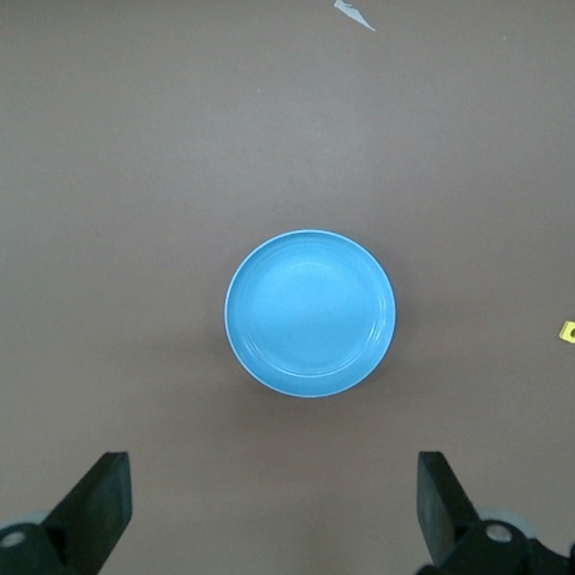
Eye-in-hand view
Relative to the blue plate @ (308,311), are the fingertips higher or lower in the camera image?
The fingertips are lower in the camera image.
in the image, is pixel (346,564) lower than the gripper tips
Yes.
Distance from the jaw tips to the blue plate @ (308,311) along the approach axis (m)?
0.421 metres in the pointing direction.
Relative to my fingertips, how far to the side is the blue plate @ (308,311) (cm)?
Probably 1.3 centimetres right.
